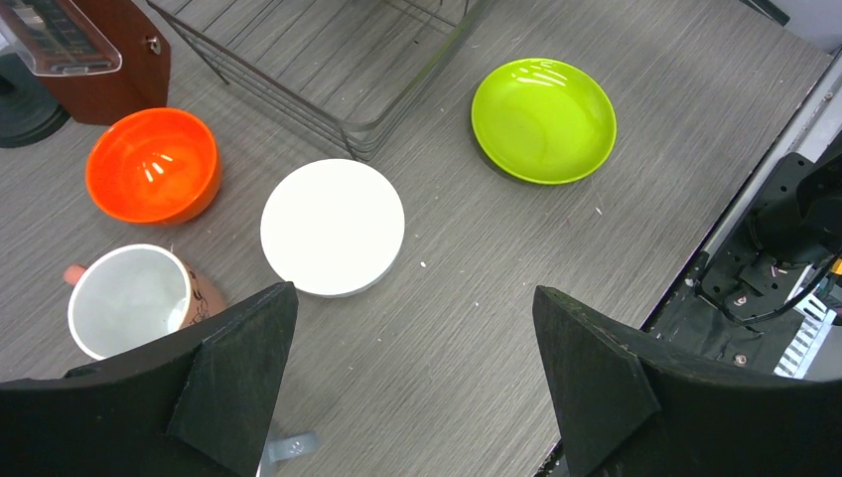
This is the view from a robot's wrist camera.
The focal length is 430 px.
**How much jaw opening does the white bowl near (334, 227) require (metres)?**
0.118

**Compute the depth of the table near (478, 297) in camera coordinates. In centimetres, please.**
40.2

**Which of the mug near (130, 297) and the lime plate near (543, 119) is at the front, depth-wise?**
mug

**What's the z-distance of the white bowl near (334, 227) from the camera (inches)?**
14.1

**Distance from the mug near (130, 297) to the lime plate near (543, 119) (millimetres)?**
420

